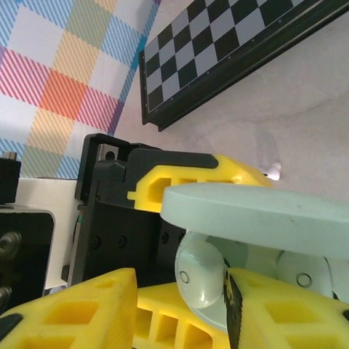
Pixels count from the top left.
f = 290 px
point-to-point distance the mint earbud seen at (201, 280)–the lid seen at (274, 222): 42 mm.
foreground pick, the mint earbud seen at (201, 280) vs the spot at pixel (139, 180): The mint earbud seen at (201, 280).
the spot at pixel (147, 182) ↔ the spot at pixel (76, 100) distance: 619 mm.
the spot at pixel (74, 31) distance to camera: 626 mm.
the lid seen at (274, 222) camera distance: 58 mm.
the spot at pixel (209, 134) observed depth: 461 mm.
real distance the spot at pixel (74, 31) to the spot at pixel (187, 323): 678 mm.
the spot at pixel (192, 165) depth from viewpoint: 110 mm.
